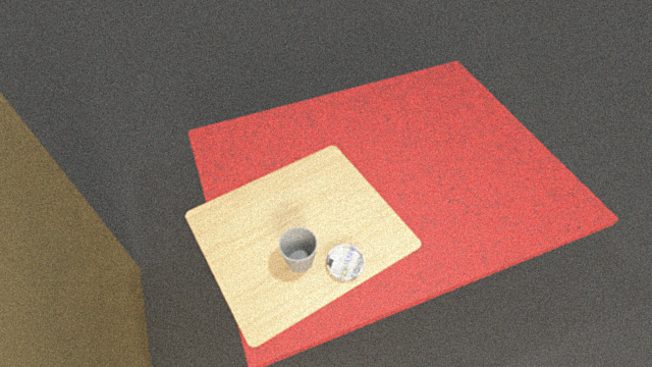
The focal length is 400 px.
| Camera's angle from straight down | 39° |
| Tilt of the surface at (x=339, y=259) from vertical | 90° |
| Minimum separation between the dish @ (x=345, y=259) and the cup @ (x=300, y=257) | 2.7 cm |
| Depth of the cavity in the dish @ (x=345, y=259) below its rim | 1.3 cm |
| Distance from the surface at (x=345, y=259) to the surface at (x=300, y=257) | 10.1 cm |
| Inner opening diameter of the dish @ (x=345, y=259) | 7.7 cm |
